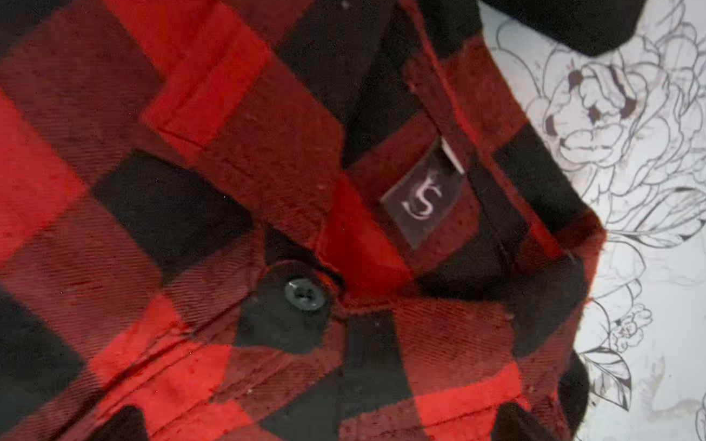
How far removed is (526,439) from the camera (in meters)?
0.086

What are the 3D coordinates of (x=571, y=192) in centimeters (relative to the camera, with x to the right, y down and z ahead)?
(8.6, -1.1, 15.4)

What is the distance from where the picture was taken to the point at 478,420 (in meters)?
0.123

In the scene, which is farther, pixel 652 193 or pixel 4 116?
pixel 652 193

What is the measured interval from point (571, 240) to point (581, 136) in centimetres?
4.9

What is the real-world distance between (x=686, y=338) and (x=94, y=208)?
27.4 cm

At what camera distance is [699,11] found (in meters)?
0.167

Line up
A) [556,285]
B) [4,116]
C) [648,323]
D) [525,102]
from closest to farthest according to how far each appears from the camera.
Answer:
[4,116]
[556,285]
[525,102]
[648,323]

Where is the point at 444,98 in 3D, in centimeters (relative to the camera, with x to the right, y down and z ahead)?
(2.9, -3.8, 12.4)

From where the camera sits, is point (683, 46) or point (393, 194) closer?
point (393, 194)

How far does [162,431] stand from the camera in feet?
0.381

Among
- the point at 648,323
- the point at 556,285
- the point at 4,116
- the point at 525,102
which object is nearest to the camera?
the point at 4,116

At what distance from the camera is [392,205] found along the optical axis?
0.366 ft

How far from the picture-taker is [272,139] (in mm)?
100

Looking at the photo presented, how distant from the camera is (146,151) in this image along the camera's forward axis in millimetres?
98

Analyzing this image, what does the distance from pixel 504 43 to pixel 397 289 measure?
102 mm

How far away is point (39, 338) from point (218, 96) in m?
0.090

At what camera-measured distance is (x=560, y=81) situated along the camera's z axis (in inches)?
6.25

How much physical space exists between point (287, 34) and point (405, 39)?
0.038 m

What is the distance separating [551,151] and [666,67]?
5.9 cm

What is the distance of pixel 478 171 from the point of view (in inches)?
5.14

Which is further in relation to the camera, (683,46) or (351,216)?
(683,46)

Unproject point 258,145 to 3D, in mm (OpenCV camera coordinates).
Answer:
(-27, -20, 100)
